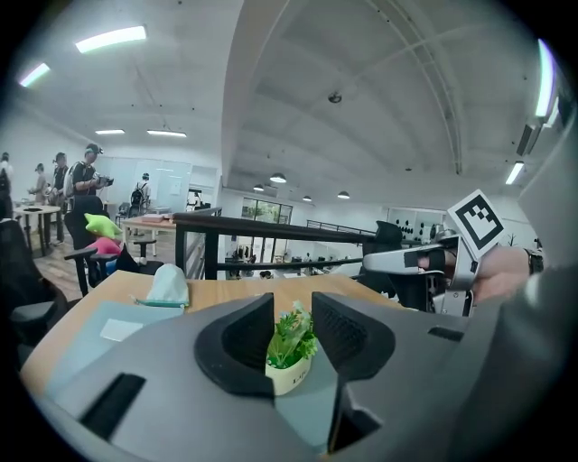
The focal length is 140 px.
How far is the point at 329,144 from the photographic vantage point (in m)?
3.79

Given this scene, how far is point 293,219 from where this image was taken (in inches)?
322.86

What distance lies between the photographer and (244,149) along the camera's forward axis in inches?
174.96

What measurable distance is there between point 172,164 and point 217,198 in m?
1.92

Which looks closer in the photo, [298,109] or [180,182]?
[298,109]

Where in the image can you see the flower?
(288,373)

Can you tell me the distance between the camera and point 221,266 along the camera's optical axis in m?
0.62

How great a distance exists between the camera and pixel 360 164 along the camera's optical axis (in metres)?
4.49

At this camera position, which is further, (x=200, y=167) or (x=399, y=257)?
(x=200, y=167)

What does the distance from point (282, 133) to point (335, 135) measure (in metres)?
1.55

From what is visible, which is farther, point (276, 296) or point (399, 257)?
point (276, 296)

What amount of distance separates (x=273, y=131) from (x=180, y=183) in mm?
3368

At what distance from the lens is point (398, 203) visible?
4.83 m

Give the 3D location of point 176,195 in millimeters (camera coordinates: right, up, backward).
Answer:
(-3676, 1040, -3556)

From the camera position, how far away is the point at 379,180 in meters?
4.86

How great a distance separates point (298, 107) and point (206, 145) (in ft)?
10.30

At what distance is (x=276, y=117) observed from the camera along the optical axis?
2.94 metres

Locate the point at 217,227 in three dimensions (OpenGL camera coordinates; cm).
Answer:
(-33.3, -0.1, -56.9)
